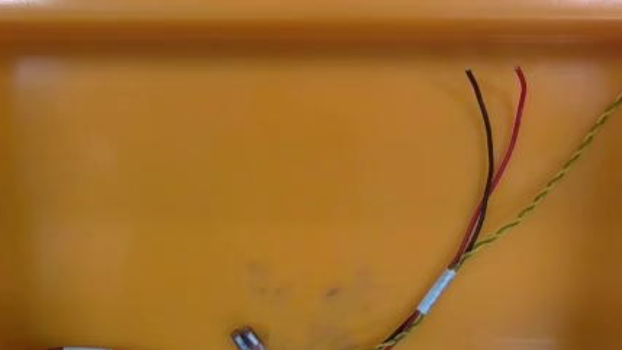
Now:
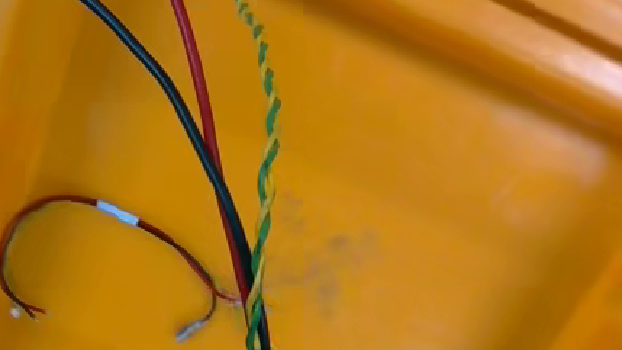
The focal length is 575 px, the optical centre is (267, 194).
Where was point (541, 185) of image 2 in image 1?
[534, 135]
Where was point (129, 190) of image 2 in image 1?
[90, 325]
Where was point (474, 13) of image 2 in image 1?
out of view
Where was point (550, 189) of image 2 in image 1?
[547, 136]
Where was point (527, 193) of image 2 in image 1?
[522, 152]
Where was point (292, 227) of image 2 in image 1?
[275, 295]
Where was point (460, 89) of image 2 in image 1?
[389, 71]
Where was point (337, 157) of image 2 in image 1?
[288, 202]
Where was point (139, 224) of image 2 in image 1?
out of view
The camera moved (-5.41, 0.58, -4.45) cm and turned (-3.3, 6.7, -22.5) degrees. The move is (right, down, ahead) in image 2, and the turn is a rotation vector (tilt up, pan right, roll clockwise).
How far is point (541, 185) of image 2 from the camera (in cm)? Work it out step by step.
Same point in image 1: (534, 135)
Lens distortion: small
With the camera's turn undone = (534, 135) rotated by (3.3, -6.7, 22.5) degrees = (466, 195)
Parallax in x = 466 - 541 = -75 px
Pixels from centre = 466 - 267 = 199 px
Depth = (focal length × move right - pixels from centre × move ahead) / parallax = (575 × (-5.41) - 199 × (-4.45)) / (-75) = (-3110.75 - (-885.55)) / (-75) = -2225.2 / (-75) = 29.7 cm
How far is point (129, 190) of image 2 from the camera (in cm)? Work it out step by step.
Same point in image 1: (90, 325)
Lens distortion: small
With the camera's turn undone = (90, 325) rotated by (3.3, -6.7, 22.5) degrees = (-16, 203)
Parallax in x = -16 - 129 = -145 px
Pixels from centre = -16 - 267 = -283 px
Depth = (focal length × move right - pixels from centre × move ahead) / parallax = (575 × (-5.41) - (-283) × (-4.45)) / (-145) = (-3110.75 - 1259.35) / (-145) = -4370.1 / (-145) = 30.1 cm
